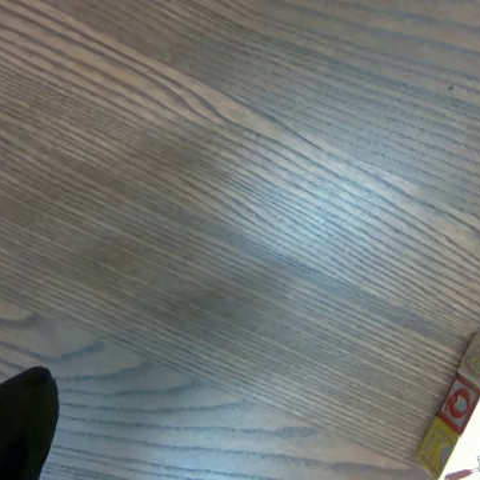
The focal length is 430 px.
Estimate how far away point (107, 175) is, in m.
0.25
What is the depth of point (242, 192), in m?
0.26
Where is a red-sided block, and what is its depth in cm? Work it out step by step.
Position in the image: (463, 398)
Opposite edges: (449, 425), (470, 382)
Size in the image = sqrt((470 - 449)^2 + (425 - 382)^2) = 48 px
Physical size ≈ 2.9 cm
Depth = focal length * physical size / size in the image = 430 * 2.9 / 48 = 26.0 cm
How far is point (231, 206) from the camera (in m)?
0.26
